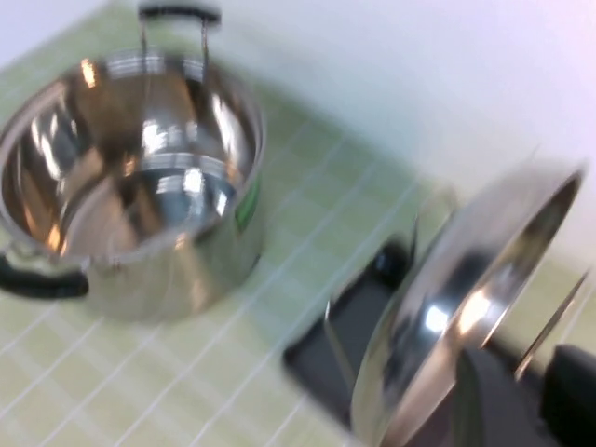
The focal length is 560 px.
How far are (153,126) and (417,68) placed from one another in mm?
270

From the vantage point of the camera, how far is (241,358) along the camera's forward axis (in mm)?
510

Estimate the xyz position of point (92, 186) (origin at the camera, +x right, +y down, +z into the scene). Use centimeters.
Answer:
(-20.7, -5.0, 57.8)

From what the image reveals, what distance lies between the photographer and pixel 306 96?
68.0 centimetres

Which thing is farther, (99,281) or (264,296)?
(264,296)

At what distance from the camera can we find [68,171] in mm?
553

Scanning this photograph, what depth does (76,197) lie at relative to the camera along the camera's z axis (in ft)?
1.86

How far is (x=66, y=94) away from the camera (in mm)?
533

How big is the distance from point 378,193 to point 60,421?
1.261ft

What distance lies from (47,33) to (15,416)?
55.7 centimetres

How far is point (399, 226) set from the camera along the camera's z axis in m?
0.60

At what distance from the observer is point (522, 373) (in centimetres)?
49.1

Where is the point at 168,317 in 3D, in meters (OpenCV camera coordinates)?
(-0.113, 0.072, 0.501)

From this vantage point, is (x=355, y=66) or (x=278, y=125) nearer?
(x=355, y=66)

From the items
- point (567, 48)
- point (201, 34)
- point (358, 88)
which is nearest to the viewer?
point (567, 48)

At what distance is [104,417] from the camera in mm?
477

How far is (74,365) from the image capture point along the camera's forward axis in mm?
506

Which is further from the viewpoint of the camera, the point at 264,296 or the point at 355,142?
the point at 355,142

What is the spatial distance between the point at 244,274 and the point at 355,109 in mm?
234

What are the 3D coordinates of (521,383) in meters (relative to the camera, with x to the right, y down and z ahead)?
(0.193, 0.126, 0.487)

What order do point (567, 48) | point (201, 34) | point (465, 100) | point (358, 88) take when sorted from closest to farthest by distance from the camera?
1. point (567, 48)
2. point (465, 100)
3. point (358, 88)
4. point (201, 34)

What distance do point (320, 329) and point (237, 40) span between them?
15.23 inches

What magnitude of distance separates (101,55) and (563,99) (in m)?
0.59
